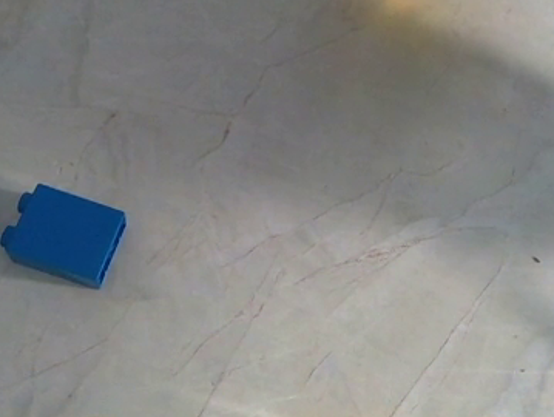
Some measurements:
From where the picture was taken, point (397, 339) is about 27.2cm away.
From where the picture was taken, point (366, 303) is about 27.6cm away.
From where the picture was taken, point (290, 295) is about 27.0cm away.
